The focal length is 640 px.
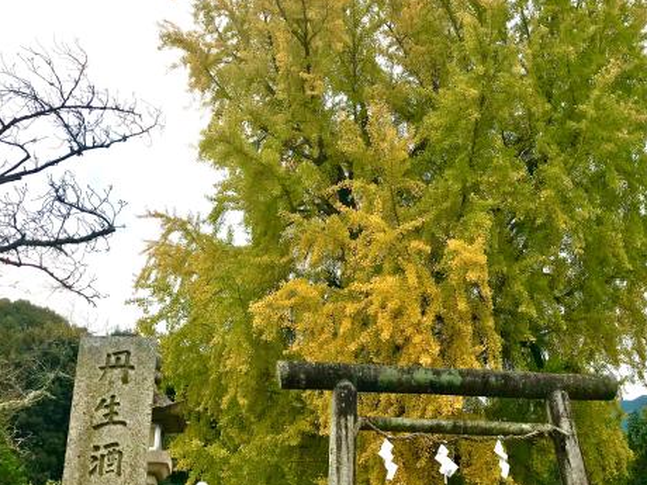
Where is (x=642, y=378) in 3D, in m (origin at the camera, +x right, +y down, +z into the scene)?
(4.58, 1.96, 8.91)

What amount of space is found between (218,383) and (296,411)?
3.90 ft

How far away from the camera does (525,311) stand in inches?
295

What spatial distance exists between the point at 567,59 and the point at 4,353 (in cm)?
2135

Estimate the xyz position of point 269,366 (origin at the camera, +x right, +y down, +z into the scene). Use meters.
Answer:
(-0.73, 1.67, 8.63)

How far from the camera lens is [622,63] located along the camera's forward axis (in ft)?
29.0

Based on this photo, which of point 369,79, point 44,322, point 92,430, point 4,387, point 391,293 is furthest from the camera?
point 44,322

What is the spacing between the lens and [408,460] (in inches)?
282

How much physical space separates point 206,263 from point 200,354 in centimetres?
135

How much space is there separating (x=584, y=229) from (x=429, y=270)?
200 centimetres

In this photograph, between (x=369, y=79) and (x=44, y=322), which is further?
(x=44, y=322)

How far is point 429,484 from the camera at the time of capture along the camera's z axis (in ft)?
23.7

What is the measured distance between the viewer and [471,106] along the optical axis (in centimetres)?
761

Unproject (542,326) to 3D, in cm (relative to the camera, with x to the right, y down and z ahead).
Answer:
(303, 117, 871)

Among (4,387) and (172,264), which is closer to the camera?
(172,264)

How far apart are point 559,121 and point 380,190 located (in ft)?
8.72

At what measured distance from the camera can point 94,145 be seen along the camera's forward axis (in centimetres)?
736

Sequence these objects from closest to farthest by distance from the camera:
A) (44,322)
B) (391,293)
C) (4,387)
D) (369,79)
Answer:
(391,293), (369,79), (4,387), (44,322)

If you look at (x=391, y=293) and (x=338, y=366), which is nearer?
(x=338, y=366)

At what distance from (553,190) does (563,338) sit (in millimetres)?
2234

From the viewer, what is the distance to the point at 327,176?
9.58m

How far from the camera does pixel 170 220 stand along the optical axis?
30.4 ft

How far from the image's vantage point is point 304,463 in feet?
28.4
